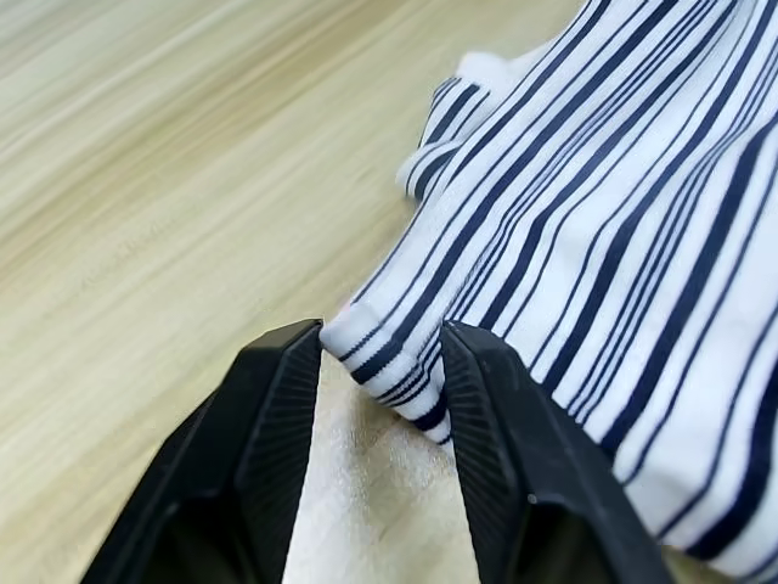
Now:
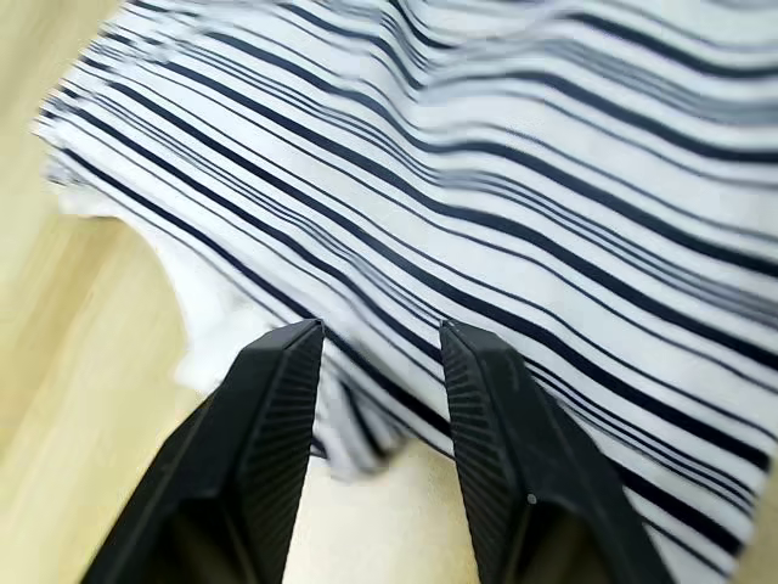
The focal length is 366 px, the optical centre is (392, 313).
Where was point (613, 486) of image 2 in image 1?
on the gripper
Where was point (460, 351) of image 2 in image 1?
on the gripper
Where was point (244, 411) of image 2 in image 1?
on the gripper
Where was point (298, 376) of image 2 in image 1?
on the gripper
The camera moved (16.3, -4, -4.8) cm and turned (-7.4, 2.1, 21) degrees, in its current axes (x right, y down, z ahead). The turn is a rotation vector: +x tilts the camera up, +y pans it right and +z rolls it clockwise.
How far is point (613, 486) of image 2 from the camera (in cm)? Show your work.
Same point in image 1: it moves with the camera, so can't triangulate
Depth: about 5.4 cm
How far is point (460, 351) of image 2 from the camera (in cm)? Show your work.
Same point in image 1: it moves with the camera, so can't triangulate
Depth: about 7.8 cm
